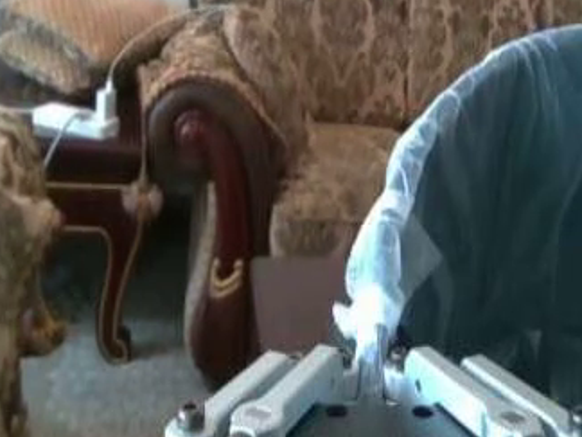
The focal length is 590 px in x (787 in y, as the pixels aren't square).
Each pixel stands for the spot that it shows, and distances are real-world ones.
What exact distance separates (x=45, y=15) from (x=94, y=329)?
0.719 m

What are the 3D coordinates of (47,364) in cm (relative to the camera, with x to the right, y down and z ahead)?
(-66.2, 29.3, 168.7)

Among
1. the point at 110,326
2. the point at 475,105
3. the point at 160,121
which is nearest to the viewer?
the point at 475,105

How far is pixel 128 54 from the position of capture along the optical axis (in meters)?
1.701

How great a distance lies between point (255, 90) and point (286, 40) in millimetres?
411

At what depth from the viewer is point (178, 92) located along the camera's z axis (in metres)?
1.448

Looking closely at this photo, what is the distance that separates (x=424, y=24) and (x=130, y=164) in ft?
3.692

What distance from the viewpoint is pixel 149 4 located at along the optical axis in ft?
6.385

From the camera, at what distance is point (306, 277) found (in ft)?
3.626

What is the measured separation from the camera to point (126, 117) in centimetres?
160.2

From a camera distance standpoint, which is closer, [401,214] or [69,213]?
[401,214]

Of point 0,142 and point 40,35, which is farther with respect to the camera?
point 40,35

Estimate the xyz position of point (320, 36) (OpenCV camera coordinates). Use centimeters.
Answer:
(10.5, -47.6, 200.6)

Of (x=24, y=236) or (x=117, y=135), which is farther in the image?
(x=117, y=135)

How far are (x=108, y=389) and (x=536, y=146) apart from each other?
1532mm

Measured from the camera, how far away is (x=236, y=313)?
1.573m

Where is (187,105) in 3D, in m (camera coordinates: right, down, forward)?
(-0.253, -0.213, 1.460)

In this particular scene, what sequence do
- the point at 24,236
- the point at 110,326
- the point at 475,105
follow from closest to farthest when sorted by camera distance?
the point at 475,105 < the point at 24,236 < the point at 110,326

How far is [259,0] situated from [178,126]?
24.84 inches

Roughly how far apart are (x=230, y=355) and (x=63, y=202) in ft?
1.729

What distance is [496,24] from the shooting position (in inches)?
82.22

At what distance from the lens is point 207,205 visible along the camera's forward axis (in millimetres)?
1587

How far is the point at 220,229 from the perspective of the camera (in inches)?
61.00
